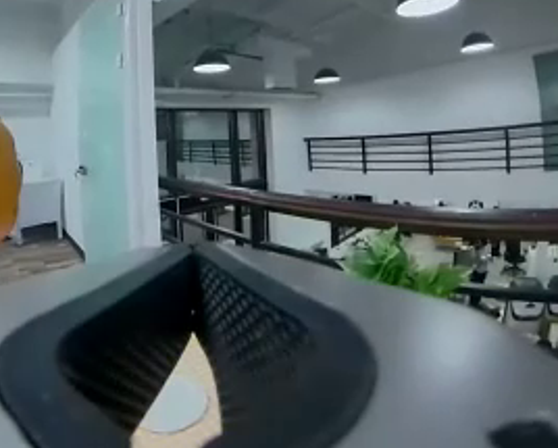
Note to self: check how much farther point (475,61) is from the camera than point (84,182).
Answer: Point (475,61) is 3.28 metres farther back.
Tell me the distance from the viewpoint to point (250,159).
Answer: 7.98 metres, roughly.
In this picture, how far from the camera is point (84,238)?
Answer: Point (84,238) sits about 2.44 metres away.
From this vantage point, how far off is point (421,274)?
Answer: Approximately 0.72 metres.
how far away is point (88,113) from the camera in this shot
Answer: The camera is 2.01 metres from point (88,113).
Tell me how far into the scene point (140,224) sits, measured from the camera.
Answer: Roughly 1.82 metres.
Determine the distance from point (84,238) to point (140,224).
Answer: That's roughly 1.03 metres.
